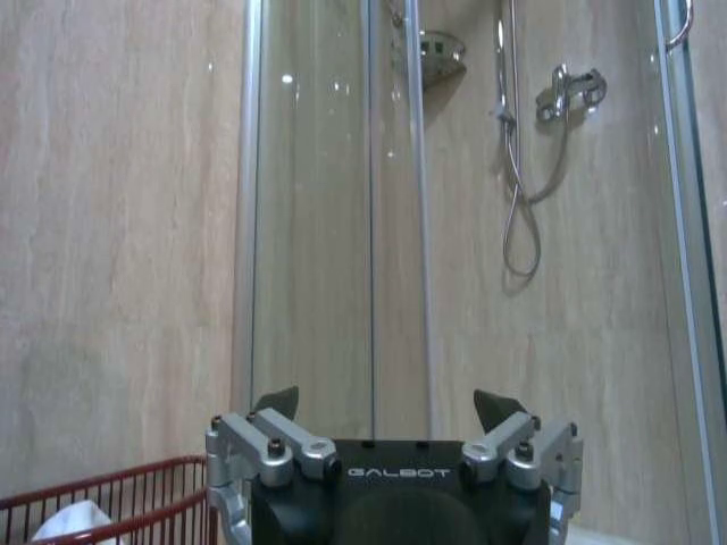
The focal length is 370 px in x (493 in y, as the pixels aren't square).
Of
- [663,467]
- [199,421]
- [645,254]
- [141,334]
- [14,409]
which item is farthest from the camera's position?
[645,254]

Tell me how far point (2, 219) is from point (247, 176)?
1.368 feet

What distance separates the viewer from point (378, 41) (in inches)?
26.93

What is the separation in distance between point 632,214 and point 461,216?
535 millimetres

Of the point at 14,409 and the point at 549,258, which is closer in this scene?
the point at 14,409

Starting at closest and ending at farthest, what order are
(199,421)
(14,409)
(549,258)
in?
(14,409), (199,421), (549,258)

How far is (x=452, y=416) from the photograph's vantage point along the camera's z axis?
1326 mm

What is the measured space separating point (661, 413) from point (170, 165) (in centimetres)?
130.7

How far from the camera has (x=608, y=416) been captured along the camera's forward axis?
1.076 metres

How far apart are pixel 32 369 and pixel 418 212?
0.623m

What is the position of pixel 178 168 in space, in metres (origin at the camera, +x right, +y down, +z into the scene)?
(-0.393, -0.165, 0.760)

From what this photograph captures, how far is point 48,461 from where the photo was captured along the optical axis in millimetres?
564

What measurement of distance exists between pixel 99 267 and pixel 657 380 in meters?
1.341

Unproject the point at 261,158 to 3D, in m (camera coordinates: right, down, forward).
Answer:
(-0.250, -0.204, 0.859)

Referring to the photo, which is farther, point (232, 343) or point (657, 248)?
point (657, 248)

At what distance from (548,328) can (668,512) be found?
45.6 centimetres

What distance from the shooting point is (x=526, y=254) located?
127.0cm

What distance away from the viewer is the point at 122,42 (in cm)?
70.1

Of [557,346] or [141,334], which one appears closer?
[141,334]

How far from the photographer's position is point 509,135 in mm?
1350

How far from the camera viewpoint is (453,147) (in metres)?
1.484

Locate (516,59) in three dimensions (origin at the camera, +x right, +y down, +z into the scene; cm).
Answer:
(53.0, -58.9, 135.0)

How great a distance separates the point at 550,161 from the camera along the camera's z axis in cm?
127.3
